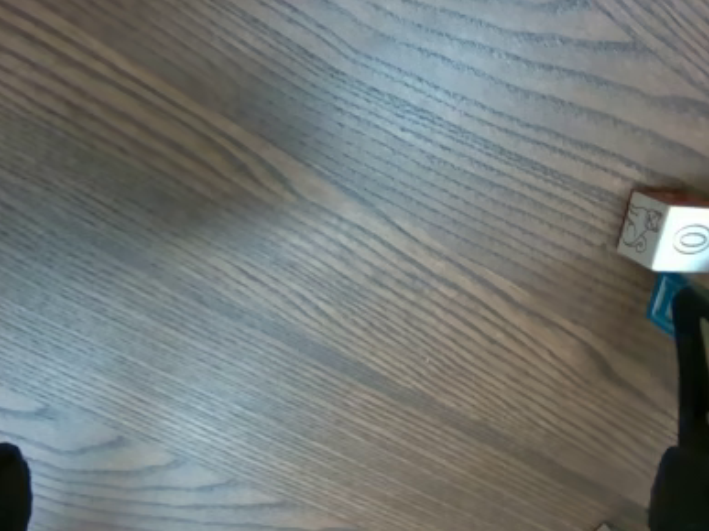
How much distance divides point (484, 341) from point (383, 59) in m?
0.148

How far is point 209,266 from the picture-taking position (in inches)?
10.46

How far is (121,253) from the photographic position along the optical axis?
25.7 cm

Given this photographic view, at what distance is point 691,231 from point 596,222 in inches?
1.61

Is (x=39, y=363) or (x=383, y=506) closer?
(x=39, y=363)

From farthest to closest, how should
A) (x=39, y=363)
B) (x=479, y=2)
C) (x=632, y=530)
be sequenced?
(x=632, y=530)
(x=39, y=363)
(x=479, y=2)

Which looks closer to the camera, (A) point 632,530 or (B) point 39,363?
(B) point 39,363

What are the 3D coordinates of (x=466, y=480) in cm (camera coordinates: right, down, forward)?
(6.3, 12.2, 33.8)

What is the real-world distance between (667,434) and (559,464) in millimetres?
67

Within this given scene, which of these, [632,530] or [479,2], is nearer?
[479,2]

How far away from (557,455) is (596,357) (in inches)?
2.50

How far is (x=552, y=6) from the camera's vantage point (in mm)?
253

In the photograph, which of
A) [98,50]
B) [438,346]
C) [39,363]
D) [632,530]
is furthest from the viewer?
[632,530]

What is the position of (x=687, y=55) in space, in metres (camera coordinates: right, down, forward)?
(0.149, -0.094, 0.272)

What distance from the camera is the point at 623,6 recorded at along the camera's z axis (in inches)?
10.19

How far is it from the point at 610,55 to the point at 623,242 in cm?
8.7

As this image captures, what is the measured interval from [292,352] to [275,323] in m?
0.018

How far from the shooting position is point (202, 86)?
23.9 cm

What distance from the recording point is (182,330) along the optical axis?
27.5 centimetres

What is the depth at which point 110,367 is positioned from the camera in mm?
275

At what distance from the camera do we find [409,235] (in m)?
0.278

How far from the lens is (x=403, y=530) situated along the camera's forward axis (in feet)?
1.125

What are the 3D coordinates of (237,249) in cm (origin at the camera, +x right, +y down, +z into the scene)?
(-5.3, -0.7, 26.6)
